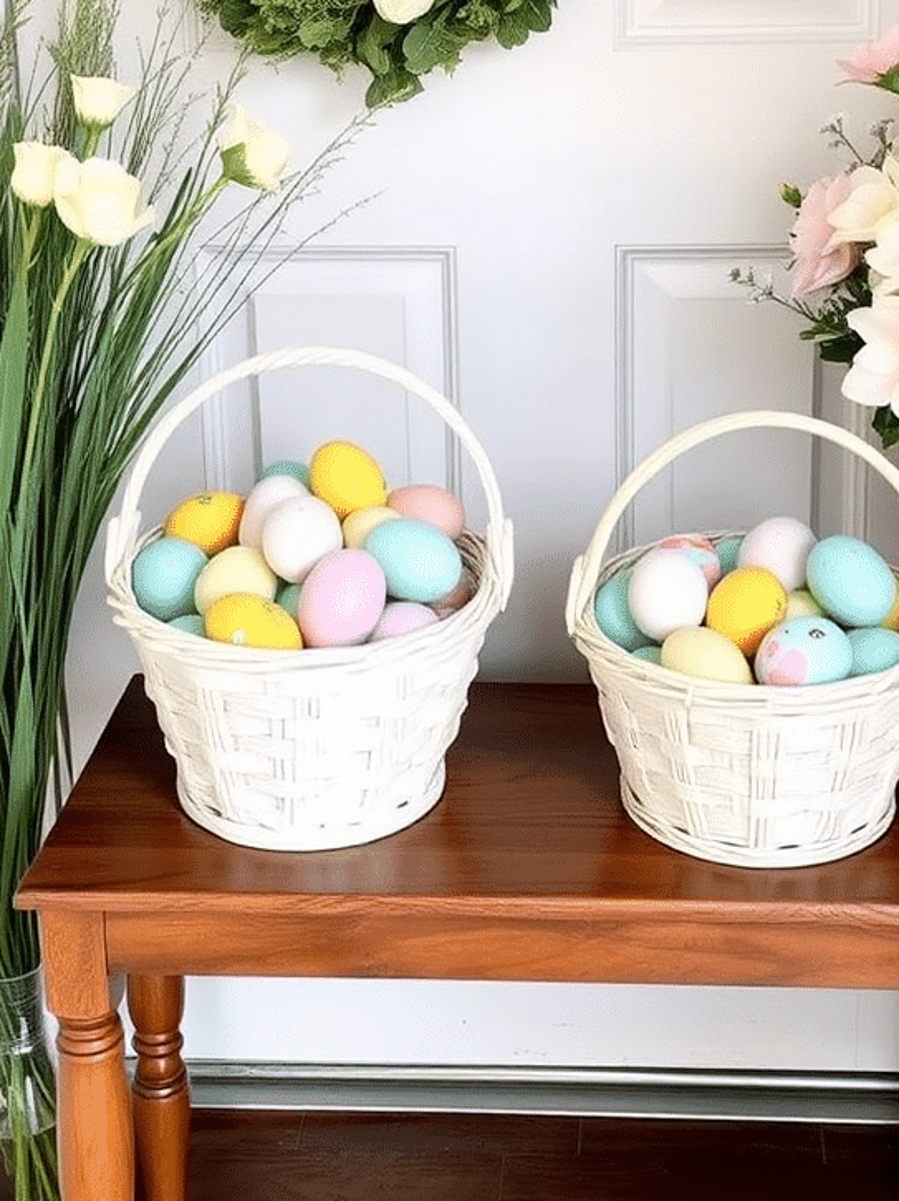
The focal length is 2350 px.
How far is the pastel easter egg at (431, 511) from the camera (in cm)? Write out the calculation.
Edge pixels: (389, 490), (464, 524)
Physical size ~ 7.4 cm
Size in pixels = sqrt((464 - 389)**2 + (524 - 490)**2) = 82 px
Distance from the camera = focal length * physical size / size in pixels = 2350 * 7.4 / 82 = 212.1 cm
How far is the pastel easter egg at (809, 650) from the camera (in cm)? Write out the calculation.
Edge pixels: (755, 653), (852, 653)
Physical size ~ 7.8 cm
Size in pixels = 852 - 755 = 97 px
Distance from the camera = focal length * physical size / size in pixels = 2350 * 7.8 / 97 = 189.0 cm
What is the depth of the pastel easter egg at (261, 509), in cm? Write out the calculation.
Edge pixels: (297, 478), (239, 542)
Physical size ~ 7.5 cm
Size in pixels = sqrt((297 - 239)**2 + (542 - 478)**2) = 86 px
Distance from the camera = focal length * physical size / size in pixels = 2350 * 7.5 / 86 = 204.9 cm
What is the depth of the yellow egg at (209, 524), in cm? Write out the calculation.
Edge pixels: (165, 524), (240, 524)
Physical size ~ 6.6 cm
Size in pixels = 240 - 165 = 75 px
Distance from the camera = focal length * physical size / size in pixels = 2350 * 6.6 / 75 = 206.8 cm
